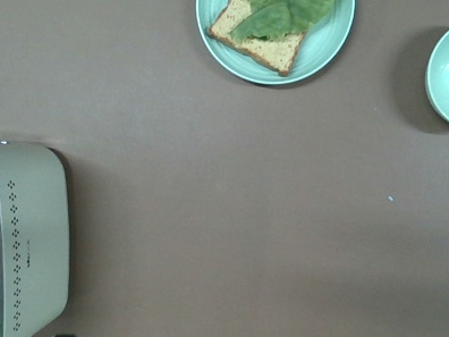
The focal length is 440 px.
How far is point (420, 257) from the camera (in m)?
0.581
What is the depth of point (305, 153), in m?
0.582
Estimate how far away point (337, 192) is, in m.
0.583
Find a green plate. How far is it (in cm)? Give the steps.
Pixel: (325, 39)
Endpoints: (196, 3), (354, 3)
Apparent span = 354 − 196 = 158 px
Real span ≈ 19.9 cm
Depth = focal length × real span ÷ apparent span = 440 × 19.9 ÷ 158 = 55.4 cm
